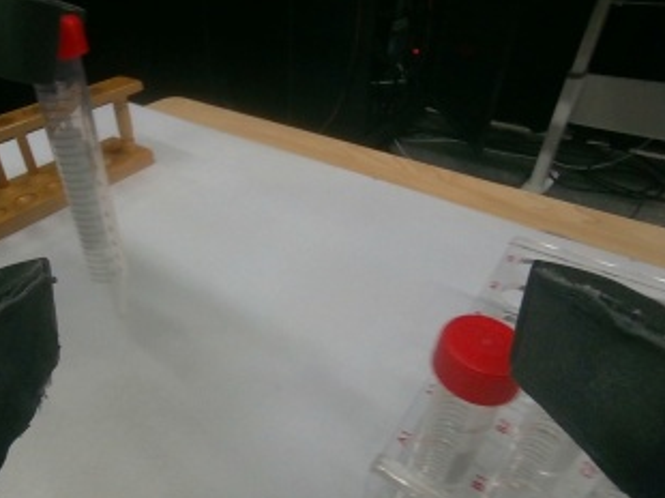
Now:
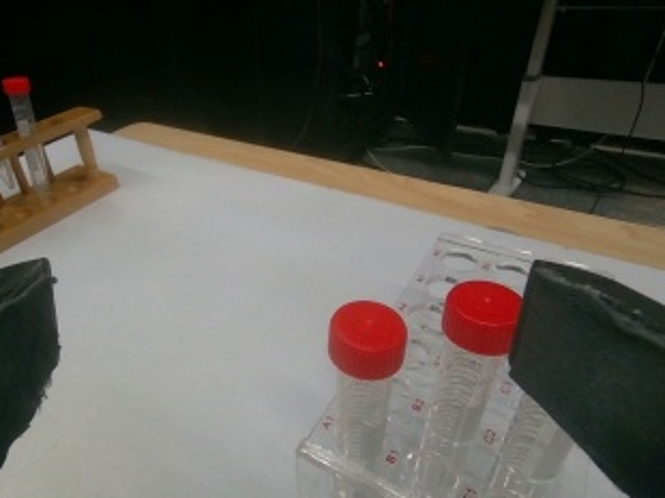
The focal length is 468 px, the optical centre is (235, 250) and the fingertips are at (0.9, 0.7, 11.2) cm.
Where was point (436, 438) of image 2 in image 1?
[523, 465]
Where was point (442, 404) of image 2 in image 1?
[537, 430]
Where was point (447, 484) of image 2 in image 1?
out of view
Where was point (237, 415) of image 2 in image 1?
[281, 413]
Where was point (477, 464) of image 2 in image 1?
[566, 496]
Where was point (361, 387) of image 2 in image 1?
[452, 405]
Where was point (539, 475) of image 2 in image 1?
out of view
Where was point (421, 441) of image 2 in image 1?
[507, 466]
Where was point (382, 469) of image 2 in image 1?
[465, 493]
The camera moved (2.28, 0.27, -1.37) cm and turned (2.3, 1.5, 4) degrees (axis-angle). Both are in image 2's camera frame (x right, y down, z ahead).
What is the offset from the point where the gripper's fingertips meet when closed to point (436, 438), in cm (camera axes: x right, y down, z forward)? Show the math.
Match in image 1: (523, 465)
Lens distortion: small
Corrected for the turn = (523, 465) rotated by (-2.3, -1.5, -4) degrees = (526, 464)
Shift in x = 526 - 436 = 90 px
Pixels from centre = 526 - 235 = 291 px
Depth = (focal length · move right - pixels from centre · move ahead) / shift = (468 · 2.28 - 291 · (-1.37)) / 90 = (1067.04 - (-398.67)) / 90 = 1465.71 / 90 = 16.3 cm
Right of the camera = (x - centre x) · depth / focal length = (436 - 235) · 16.3 / 468 = 7.0 cm
Down from the camera = (y - centre y) · depth / focal length = (438 - 250) · 16.3 / 468 = 6.5 cm
From the fingertips = (right, down, depth) - fingertips = (7.0, 6.5, 16.3) - (0.9, 0.7, 11.2) = (6.1, 5.8, 5.1) cm
Would closing now pinch that exact spot? no
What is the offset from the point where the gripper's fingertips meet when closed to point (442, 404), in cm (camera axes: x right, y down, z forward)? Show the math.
Match in image 1: (537, 430)
Lens distortion: small
Corrected for the turn = (537, 430) rotated by (-2.3, -1.5, -4) degrees = (537, 427)
Shift in x = 537 - 442 = 95 px
Pixels from centre = 537 - 235 = 302 px
Depth = (focal length · move right - pixels from centre · move ahead) / shift = (468 · 2.28 - 302 · (-1.37)) / 95 = (1067.04 - (-413.74)) / 95 = 1480.78 / 95 = 15.6 cm
Right of the camera = (x - centre x) · depth / focal length = (442 - 235) · 15.6 / 468 = 6.9 cm
Down from the camera = (y - centre y) · depth / focal length = (404 - 250) · 15.6 / 468 = 5.1 cm
From the fingertips = (right, down, depth) - fingertips = (6.9, 5.1, 15.6) - (0.9, 0.7, 11.2) = (6.0, 4.4, 4.4) cm
Would closing now pinch that exact spot? no
